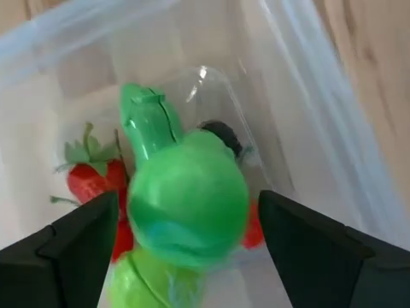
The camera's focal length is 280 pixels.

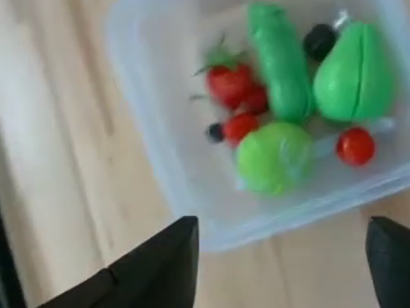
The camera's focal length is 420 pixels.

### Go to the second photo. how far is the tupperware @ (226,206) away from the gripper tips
8.5 inches

